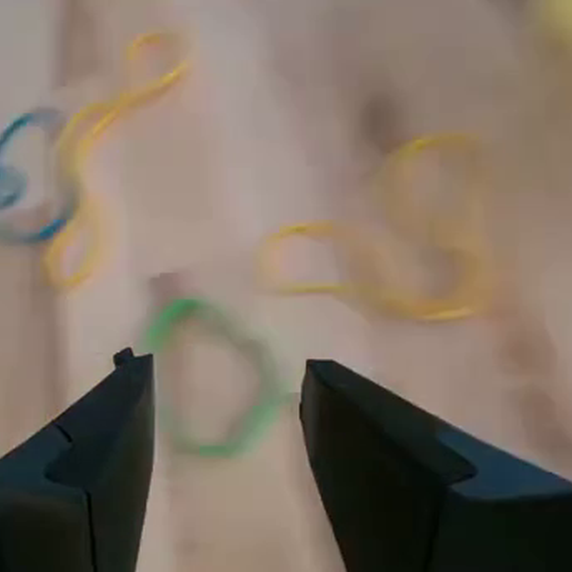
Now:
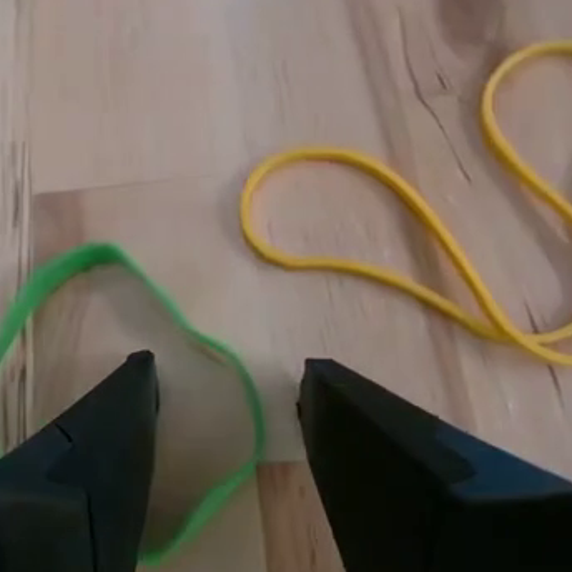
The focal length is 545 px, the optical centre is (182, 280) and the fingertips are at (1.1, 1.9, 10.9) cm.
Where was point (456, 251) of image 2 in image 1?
[377, 270]
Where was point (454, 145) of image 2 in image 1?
[375, 208]
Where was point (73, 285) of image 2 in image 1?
[174, 324]
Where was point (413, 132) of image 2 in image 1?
[352, 205]
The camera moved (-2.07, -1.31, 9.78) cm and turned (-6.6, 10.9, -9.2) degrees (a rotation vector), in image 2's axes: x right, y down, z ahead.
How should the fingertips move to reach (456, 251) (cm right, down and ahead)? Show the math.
Same point in image 1: (377, 270)
Lens distortion: small
With the camera's turn undone = (377, 270) rotated by (6.6, -10.9, 9.2) degrees = (271, 231)
Parallax in x = 271 - 456 = -185 px
Pixels from centre = 271 - 182 = 89 px
Depth = (focal length * move right - pixels from centre * move ahead) / parallax = (545 * (-2.07) - 89 * 9.78) / (-185) = (-1128.15 - 870.42) / (-185) = -1998.57 / (-185) = 10.8 cm
Right of the camera = (x - centre x) * depth / focal length = (456 - 182) * 10.8 / 545 = 5.4 cm
Down from the camera = (y - centre y) * depth / focal length = (251 - 280) * 10.8 / 545 = -0.6 cm
From the fingertips = (right, down, depth) - fingertips = (5.4, -0.6, 10.8) - (1.1, 1.9, 10.9) = (4.3, -2.5, -0.1) cm
Would the fingertips close on that exact spot? no
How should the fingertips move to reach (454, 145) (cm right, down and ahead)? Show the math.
Same point in image 1: (375, 208)
Lens distortion: small
With the camera's turn undone = (375, 208) rotated by (6.6, -10.9, 9.2) degrees = (281, 171)
Parallax in x = 281 - 454 = -173 px
Pixels from centre = 281 - 182 = 99 px
Depth = (focal length * move right - pixels from centre * move ahead) / parallax = (545 * (-2.07) - 99 * 9.78) / (-173) = (-1128.15 - 968.22) / (-173) = -2096.37 / (-173) = 12.1 cm
Right of the camera = (x - centre x) * depth / focal length = (454 - 182) * 12.1 / 545 = 6.0 cm
Down from the camera = (y - centre y) * depth / focal length = (145 - 280) * 12.1 / 545 = -3.0 cm
From the fingertips = (right, down, depth) - fingertips = (6.0, -3.0, 12.1) - (1.1, 1.9, 10.9) = (4.9, -4.9, 1.2) cm
Would the fingertips close on that exact spot? no
